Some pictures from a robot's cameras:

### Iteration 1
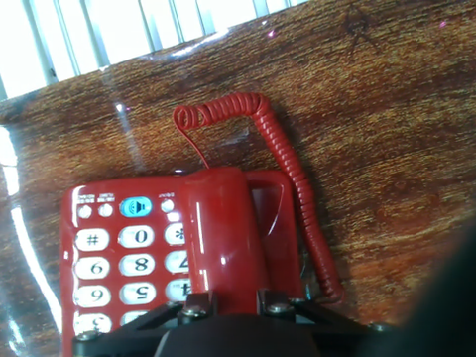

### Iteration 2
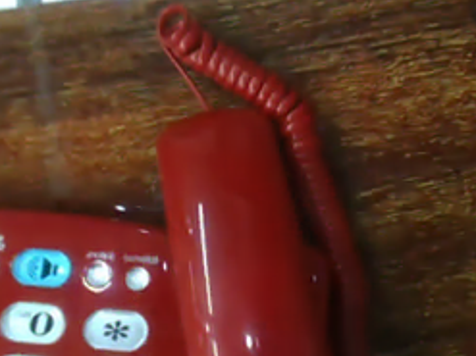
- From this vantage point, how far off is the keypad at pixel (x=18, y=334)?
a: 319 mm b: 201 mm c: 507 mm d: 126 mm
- a: 319 mm
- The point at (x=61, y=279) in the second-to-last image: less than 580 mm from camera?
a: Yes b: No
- a: Yes
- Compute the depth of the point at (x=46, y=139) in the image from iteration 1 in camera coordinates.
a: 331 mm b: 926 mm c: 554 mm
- a: 331 mm
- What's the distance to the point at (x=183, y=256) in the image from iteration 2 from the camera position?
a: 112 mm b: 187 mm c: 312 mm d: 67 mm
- c: 312 mm
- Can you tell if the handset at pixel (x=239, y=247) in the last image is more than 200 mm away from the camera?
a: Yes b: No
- a: Yes
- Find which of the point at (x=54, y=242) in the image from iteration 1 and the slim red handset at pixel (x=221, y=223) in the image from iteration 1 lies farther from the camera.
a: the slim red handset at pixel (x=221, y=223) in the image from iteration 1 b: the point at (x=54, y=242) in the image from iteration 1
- b: the point at (x=54, y=242) in the image from iteration 1
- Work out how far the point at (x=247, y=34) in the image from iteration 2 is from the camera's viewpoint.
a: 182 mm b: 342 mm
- b: 342 mm
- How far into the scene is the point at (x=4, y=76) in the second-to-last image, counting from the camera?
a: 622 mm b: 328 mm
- b: 328 mm
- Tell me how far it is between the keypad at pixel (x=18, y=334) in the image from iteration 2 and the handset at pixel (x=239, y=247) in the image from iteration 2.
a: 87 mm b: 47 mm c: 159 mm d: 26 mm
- a: 87 mm
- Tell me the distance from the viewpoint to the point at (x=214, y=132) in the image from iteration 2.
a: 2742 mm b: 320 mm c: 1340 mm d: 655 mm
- b: 320 mm
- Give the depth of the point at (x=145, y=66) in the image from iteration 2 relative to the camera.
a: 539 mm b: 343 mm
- b: 343 mm
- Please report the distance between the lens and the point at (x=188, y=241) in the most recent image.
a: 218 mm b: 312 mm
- b: 312 mm
